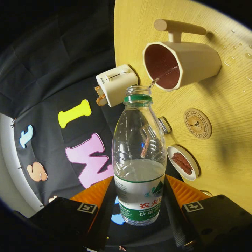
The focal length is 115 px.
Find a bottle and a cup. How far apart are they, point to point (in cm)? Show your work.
Bottle: at (139, 154), depth ≈ 10.2 cm
Cup: at (182, 64), depth ≈ 9.0 cm
Difference across the image ≈ 10.7 cm
Depth difference = 10.2 - 9.0 = 1.2 cm
Distance = √(difference across the image² + depth difference²) = √(10.7² + 1.2²) = 10.8 cm
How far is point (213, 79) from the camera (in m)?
0.156
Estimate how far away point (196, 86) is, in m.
0.208
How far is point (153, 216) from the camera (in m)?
0.108
